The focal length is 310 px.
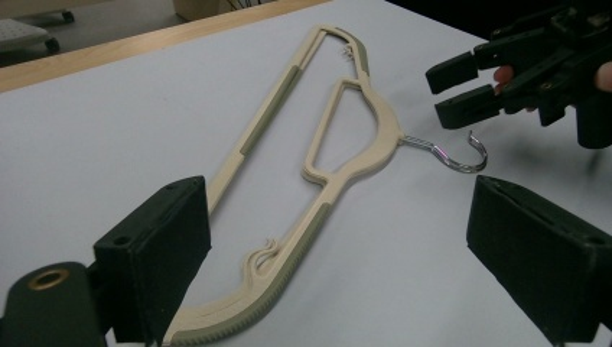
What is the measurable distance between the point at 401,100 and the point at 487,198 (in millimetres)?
273

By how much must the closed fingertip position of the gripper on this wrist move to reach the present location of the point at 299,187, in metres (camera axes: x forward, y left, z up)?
(0.128, 0.015, -0.003)

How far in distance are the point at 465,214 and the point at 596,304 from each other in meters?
0.188

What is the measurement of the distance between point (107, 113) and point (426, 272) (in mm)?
294

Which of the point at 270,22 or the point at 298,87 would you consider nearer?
the point at 298,87

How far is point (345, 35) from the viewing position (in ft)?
1.391

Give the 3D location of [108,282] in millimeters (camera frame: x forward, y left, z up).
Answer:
(62, 40, -22)

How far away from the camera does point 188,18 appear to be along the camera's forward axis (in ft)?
5.936

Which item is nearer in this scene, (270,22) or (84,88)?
(84,88)

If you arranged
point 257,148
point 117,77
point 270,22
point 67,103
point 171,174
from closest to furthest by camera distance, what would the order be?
point 171,174 < point 257,148 < point 67,103 < point 117,77 < point 270,22

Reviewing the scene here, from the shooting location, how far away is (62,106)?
0.929 feet

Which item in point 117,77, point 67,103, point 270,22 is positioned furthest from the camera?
point 270,22

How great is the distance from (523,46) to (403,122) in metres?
0.111

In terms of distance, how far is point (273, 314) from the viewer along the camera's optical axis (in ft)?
0.575

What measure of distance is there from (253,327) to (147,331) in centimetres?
11.5

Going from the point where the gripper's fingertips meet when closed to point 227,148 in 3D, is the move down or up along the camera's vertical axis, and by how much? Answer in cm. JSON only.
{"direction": "up", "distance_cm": 2.9}

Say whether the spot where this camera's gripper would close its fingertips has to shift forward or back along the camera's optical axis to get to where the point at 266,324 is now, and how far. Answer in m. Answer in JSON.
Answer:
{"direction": "forward", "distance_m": 0.057}

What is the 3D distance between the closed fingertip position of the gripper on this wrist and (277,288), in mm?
95

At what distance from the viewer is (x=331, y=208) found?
0.756 ft

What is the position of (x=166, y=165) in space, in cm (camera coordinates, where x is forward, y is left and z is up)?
(24.5, 11.0, 0.6)

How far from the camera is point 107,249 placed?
0.199 feet

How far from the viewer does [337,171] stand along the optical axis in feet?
0.839

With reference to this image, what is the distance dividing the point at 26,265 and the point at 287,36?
36.3 cm

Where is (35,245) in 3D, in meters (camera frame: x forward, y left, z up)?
(0.190, 0.166, -0.044)

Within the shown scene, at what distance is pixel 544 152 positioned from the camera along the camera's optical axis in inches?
11.71

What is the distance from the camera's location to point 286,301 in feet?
0.593

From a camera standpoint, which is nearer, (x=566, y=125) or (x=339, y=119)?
(x=339, y=119)
